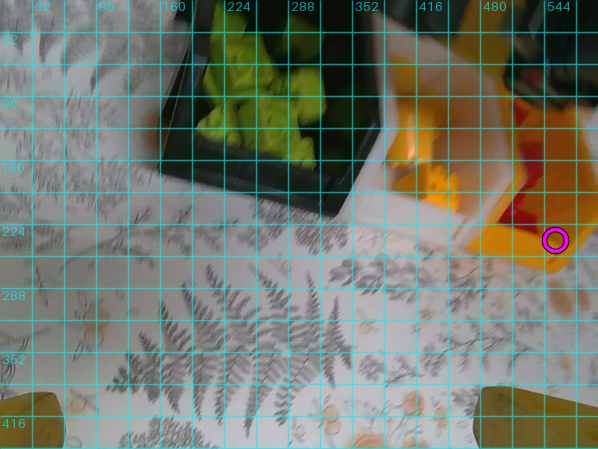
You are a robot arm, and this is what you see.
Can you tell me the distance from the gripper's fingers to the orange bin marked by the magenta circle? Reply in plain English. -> About 0.394 meters.
